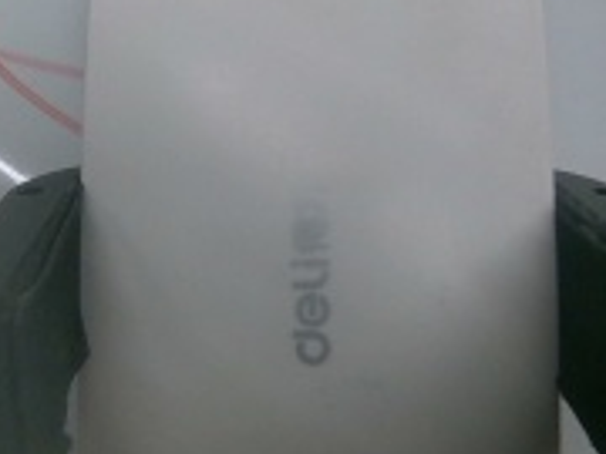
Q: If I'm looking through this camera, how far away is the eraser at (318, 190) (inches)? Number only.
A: 3.5
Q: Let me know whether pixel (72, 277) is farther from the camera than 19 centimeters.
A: nope
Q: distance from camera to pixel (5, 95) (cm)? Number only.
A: 12.4
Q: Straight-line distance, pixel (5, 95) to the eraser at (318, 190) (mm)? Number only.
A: 68
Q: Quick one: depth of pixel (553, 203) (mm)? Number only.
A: 92
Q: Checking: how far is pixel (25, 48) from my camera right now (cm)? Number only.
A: 12.4
